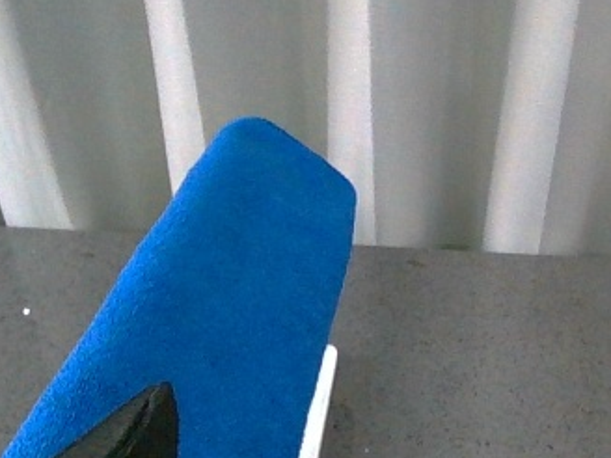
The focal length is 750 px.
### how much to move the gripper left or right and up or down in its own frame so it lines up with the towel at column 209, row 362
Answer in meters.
left 0.089 m, then down 0.122 m

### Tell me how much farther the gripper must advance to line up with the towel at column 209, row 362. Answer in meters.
0.170 m

